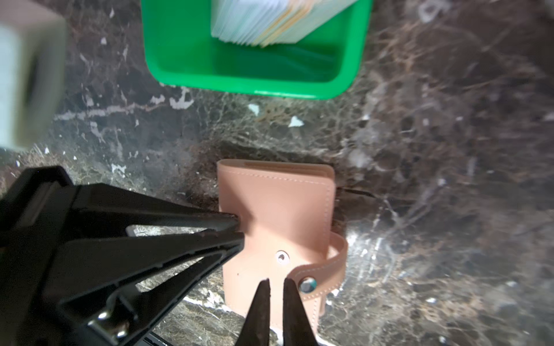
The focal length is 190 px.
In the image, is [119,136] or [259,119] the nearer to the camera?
[259,119]

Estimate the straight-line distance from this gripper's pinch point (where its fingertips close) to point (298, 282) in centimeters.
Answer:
1.3

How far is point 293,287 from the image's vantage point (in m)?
0.08

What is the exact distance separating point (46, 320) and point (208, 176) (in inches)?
3.89

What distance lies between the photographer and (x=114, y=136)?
17.0 cm

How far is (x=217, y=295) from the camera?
6.96 inches

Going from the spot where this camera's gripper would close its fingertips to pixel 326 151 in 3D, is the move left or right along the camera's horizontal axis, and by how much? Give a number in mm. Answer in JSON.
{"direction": "right", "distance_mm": 32}

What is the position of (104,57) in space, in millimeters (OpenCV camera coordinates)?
(-133, -90, 152)

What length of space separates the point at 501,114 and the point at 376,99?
52 mm

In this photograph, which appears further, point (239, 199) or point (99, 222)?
point (239, 199)

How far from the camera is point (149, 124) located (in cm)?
15.4

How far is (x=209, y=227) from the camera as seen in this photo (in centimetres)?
11.9

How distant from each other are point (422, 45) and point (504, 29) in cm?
2.8

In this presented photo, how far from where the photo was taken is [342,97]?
106 millimetres

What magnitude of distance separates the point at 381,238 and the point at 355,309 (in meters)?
0.06

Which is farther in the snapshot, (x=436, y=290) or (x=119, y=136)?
(x=119, y=136)

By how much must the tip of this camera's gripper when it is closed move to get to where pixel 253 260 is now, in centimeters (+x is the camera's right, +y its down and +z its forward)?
(-1.4, 0.1, 3.7)

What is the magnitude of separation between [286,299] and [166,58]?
0.12 meters

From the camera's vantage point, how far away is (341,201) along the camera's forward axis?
0.394ft

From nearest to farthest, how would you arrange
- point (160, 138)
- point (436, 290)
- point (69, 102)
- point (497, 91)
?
point (497, 91), point (436, 290), point (160, 138), point (69, 102)

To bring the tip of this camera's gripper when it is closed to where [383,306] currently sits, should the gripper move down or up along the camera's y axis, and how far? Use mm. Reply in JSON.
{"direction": "down", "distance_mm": 28}

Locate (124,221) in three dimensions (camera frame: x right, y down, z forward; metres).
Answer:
(-0.075, 0.019, 0.097)

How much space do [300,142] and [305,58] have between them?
4.3cm

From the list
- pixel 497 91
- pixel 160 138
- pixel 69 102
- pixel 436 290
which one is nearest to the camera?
pixel 497 91

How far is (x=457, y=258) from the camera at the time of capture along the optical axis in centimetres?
10.7

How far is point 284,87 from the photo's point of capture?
7.5 centimetres

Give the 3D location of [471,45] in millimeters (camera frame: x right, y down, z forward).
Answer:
(86, -56, 85)
